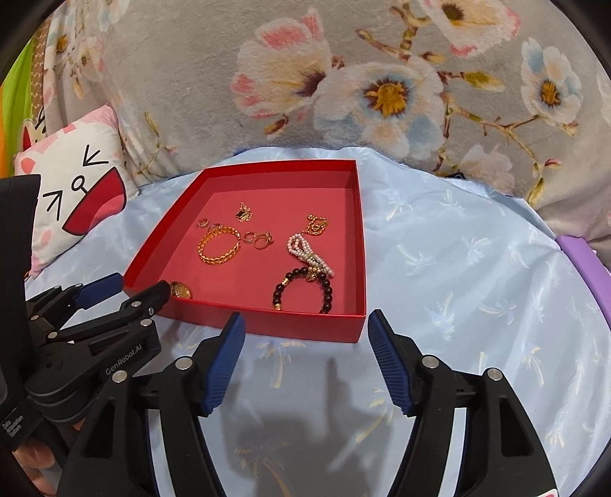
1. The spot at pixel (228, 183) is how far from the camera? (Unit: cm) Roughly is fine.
35
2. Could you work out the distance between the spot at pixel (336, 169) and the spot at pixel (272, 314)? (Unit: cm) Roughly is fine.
24
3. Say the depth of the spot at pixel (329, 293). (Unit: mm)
219
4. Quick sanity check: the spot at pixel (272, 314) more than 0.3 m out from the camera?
no
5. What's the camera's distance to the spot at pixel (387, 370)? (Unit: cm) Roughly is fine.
8
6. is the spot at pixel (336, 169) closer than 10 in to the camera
no
